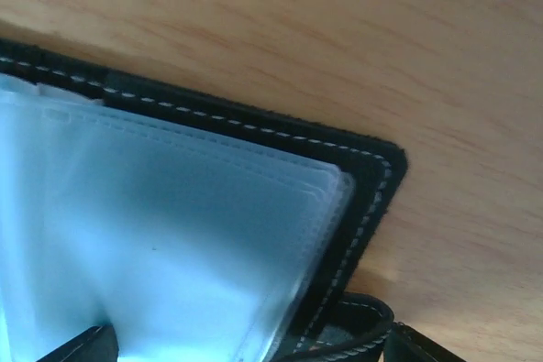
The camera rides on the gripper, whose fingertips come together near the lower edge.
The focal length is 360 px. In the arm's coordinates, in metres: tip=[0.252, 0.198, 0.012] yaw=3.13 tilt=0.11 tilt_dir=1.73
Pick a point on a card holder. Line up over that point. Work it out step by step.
Card holder: at (274, 201)
Going straight down, the gripper lands at: (249, 345)
Gap right in the image ~ 0.006 m
Gap up in the image ~ 0.042 m
Image right, in the arm's axes = (cos(yaw), sin(yaw)) = (cos(3.13), sin(3.13)) = (-1.000, 0.012)
Image up, in the arm's axes = (-sin(yaw), cos(yaw)) = (-0.012, -1.000)
Move = gap right * image right + gap up * image up = 0.006 * (-1.000, 0.012) + 0.042 * (-0.012, -1.000) = (-0.007, -0.042) m
New position = tip + move = (0.252, 0.198) + (-0.007, -0.042) = (0.245, 0.156) m
Distance to move = sqrt((-0.007)**2 + (-0.042)**2) = 0.043 m
Lined up before the move (within 0.02 m)? 0.043 >= 0.02, so no
